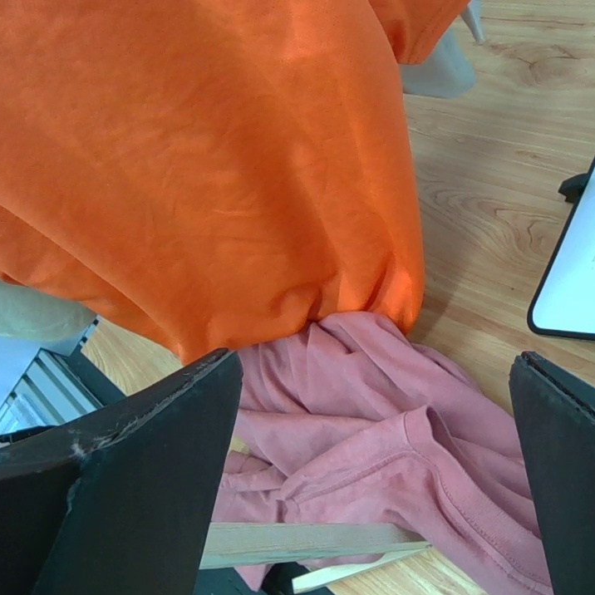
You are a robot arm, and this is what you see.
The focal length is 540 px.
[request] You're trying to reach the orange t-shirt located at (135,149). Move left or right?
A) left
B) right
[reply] A)
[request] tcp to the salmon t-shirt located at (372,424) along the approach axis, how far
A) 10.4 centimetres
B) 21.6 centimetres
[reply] A)
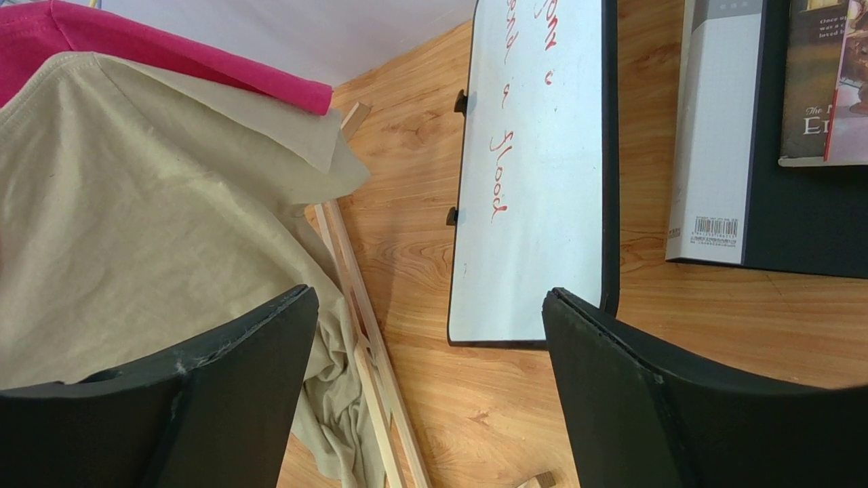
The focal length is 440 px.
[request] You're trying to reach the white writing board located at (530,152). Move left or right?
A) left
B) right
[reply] B)
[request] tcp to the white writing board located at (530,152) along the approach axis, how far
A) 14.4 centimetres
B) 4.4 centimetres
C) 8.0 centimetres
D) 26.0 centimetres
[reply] A)
